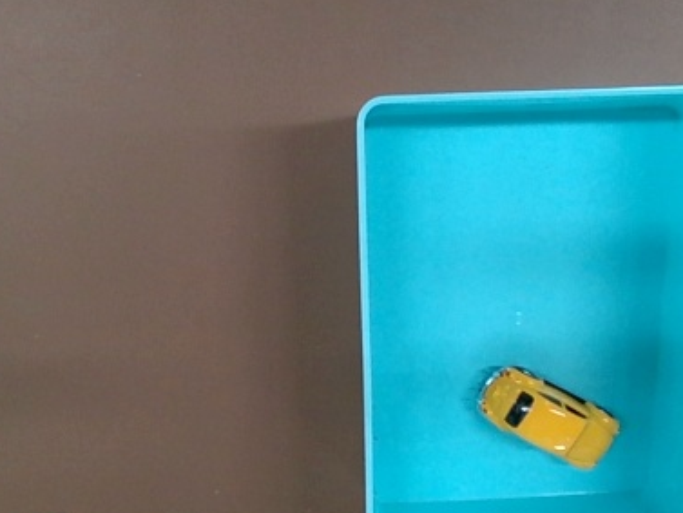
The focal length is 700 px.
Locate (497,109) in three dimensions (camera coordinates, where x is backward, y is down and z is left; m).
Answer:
(-0.464, -0.096, -0.102)

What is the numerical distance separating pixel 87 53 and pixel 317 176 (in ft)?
0.575

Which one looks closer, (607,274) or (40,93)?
(40,93)

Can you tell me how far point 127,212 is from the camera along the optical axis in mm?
492

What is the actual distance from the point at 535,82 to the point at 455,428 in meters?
0.261

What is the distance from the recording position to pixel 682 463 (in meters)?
0.500

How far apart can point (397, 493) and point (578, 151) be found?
29.1cm

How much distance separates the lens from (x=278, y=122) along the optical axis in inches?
19.12

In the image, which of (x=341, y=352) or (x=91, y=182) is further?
(x=341, y=352)

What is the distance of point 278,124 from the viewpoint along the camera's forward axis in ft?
1.594

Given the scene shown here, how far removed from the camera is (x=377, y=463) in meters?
0.540

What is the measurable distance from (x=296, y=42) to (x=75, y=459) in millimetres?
350

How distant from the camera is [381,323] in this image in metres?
0.518

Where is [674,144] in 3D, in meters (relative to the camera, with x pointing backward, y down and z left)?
(-0.500, -0.079, -0.235)

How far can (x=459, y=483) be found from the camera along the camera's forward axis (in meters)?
0.545

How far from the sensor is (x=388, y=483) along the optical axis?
0.543 m

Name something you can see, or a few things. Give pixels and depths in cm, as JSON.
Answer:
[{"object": "car", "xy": [549, 419], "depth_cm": 49.5}]
